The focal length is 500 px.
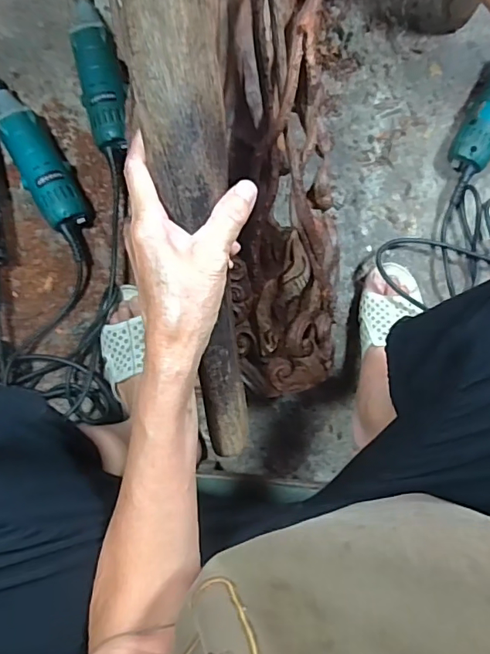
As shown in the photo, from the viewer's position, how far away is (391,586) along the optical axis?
216 millimetres

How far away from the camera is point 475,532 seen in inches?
7.77

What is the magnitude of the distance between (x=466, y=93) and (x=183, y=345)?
0.575 meters

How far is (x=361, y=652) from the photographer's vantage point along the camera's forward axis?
230 mm

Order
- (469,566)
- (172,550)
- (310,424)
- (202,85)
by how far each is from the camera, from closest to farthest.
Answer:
(469,566) → (202,85) → (172,550) → (310,424)

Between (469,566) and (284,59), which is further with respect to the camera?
(284,59)

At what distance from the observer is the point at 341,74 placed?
2.193ft

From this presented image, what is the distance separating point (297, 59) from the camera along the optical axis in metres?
0.432

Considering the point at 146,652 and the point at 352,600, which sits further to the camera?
the point at 146,652

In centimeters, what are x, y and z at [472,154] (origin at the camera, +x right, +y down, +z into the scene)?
(28.1, -21.0, 60.9)

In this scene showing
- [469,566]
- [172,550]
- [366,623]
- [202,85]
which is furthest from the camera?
[172,550]

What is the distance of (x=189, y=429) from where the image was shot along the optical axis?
34.9 centimetres

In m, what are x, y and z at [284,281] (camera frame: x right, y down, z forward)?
(0.038, -0.041, 0.454)

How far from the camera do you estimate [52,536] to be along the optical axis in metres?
0.324

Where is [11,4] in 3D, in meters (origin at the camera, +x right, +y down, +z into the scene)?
(-0.306, -0.424, 0.684)

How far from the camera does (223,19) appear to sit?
437 mm

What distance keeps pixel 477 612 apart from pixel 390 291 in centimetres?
48.0

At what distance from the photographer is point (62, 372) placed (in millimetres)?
663

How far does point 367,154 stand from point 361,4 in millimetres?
198

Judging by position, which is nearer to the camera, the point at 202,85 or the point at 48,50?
the point at 202,85

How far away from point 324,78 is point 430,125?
0.154 m

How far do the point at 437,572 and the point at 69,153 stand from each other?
0.659m

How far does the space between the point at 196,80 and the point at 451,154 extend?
0.448m
